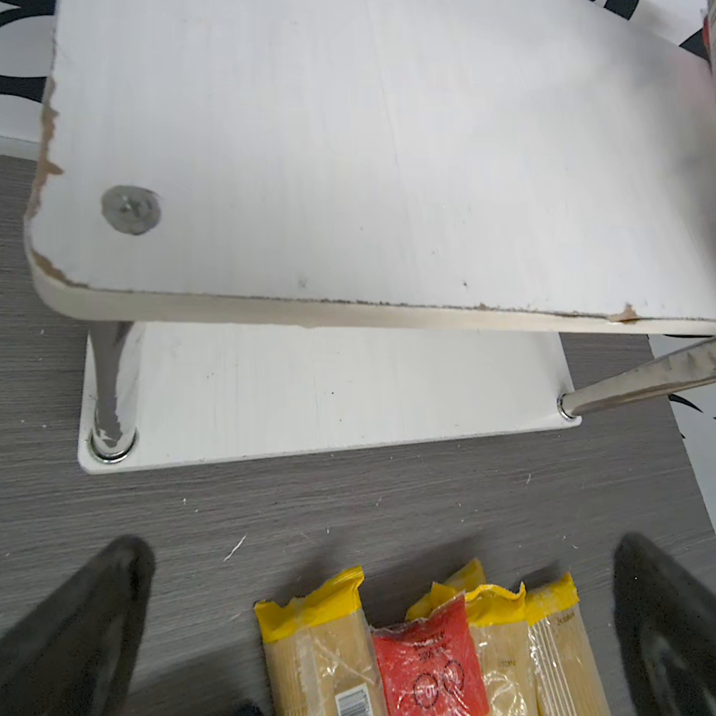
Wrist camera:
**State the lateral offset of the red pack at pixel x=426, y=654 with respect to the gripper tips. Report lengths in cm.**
right: 4.4

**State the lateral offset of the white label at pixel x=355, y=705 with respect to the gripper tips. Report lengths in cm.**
left: 1.2

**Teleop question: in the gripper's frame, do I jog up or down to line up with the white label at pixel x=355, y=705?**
down

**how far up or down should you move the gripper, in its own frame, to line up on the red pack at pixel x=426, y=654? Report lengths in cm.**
down: 32.4

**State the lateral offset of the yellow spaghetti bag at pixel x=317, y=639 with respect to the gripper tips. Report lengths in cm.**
left: 4.2

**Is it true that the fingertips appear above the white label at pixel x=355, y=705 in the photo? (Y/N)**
Y

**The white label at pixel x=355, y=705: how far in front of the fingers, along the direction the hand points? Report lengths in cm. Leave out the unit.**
12.5

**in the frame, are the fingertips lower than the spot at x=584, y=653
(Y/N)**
N

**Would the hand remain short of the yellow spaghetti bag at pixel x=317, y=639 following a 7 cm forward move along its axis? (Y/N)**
Y

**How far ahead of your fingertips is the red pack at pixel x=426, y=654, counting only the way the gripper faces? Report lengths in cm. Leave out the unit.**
15.7

